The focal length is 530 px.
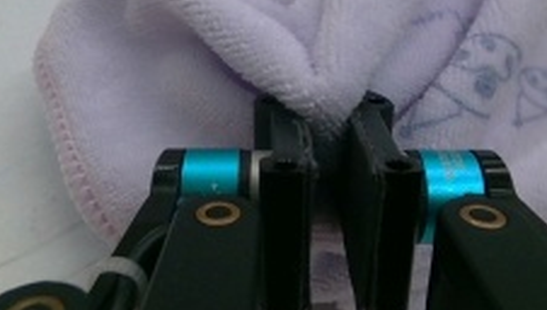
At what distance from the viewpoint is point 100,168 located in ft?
0.332

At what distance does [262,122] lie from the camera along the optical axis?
96 mm

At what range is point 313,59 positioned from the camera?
0.097 meters

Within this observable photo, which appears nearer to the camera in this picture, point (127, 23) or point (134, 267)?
point (134, 267)

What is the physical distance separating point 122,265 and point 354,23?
0.060 m

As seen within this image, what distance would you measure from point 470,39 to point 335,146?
43mm

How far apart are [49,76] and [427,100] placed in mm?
81

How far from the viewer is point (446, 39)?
11.9cm

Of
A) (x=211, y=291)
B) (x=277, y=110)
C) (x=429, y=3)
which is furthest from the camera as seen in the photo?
(x=429, y=3)

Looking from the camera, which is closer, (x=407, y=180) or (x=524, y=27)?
(x=407, y=180)

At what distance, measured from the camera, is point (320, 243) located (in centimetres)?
10.0

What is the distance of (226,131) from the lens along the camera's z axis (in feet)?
0.350

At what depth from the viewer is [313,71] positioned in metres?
0.095

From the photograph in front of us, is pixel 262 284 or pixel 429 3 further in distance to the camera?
pixel 429 3

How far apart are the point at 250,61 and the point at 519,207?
0.050 metres

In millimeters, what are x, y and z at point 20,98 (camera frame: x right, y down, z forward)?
(-72, -16, 148)

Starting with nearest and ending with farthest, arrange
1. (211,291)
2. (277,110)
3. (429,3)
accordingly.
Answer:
(211,291), (277,110), (429,3)

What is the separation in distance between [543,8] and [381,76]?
0.128 feet

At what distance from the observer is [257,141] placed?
0.096 m

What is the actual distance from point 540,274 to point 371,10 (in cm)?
5.7

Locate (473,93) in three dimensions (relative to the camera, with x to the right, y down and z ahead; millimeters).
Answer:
(42, -13, 110)

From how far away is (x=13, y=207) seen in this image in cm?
13.0

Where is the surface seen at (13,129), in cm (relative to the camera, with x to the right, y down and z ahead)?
(-7.1, -0.7, 14.2)
